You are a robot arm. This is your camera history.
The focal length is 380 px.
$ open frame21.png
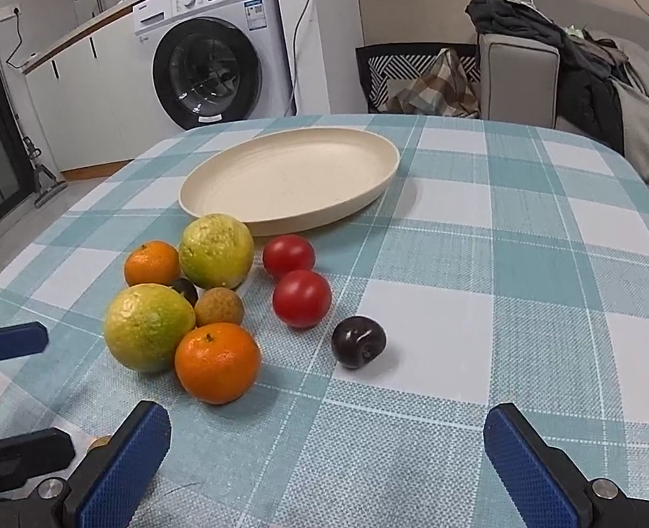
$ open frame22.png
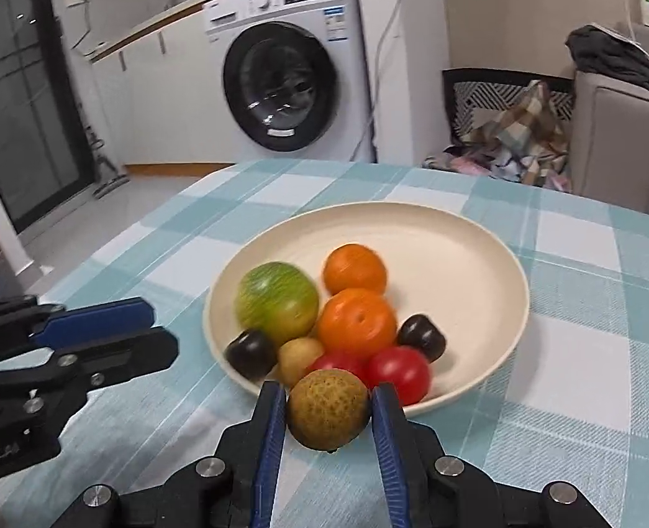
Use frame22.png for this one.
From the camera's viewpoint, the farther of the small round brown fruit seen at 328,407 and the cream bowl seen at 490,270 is the cream bowl.
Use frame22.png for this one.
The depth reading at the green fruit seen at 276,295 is 20.3 cm.
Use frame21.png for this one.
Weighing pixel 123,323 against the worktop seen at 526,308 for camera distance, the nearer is pixel 123,323.
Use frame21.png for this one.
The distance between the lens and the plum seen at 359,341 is 17.9 cm.
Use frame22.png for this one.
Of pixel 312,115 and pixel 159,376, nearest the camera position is pixel 159,376.
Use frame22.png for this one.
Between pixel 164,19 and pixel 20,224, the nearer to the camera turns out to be pixel 164,19.
